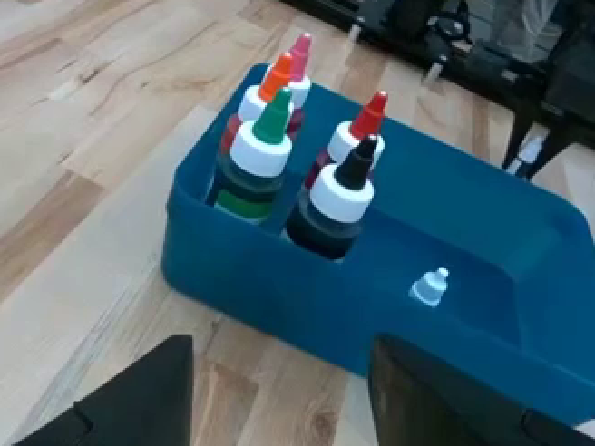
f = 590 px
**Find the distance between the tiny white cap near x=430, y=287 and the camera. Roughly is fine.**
The tiny white cap near x=430, y=287 sits 34 centimetres from the camera.

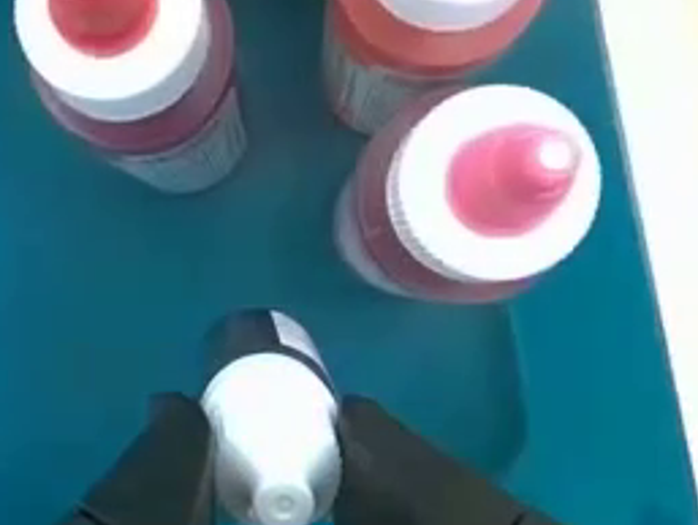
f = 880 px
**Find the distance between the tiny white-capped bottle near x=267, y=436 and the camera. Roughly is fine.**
The tiny white-capped bottle near x=267, y=436 sits 10 centimetres from the camera.

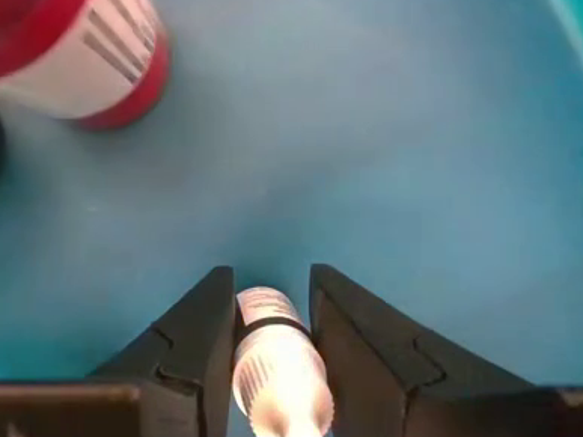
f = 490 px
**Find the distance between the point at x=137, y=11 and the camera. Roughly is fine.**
The point at x=137, y=11 sits 8 centimetres from the camera.

